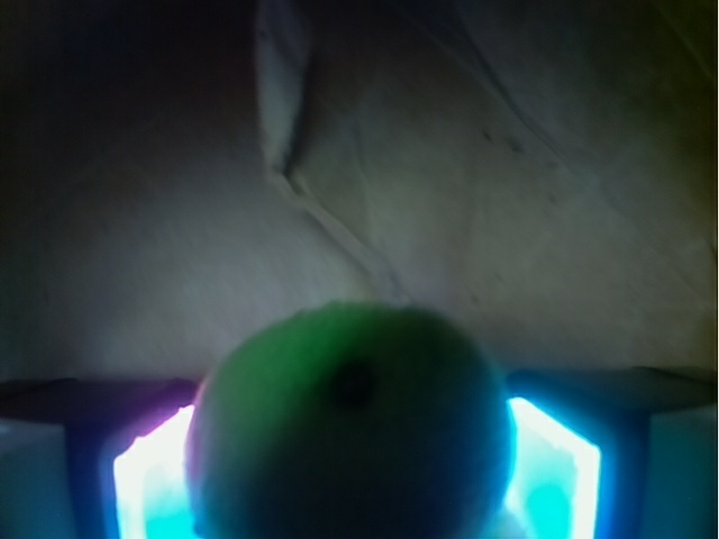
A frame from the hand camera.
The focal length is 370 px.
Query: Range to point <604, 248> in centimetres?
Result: 8.4
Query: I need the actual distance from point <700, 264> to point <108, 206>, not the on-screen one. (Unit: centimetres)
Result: 13.7
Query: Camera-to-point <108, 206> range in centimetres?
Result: 7.9
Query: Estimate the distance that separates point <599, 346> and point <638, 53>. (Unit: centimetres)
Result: 6.5
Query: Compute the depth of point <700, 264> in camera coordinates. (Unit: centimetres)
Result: 8.0
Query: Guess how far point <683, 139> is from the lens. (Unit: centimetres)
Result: 7.6
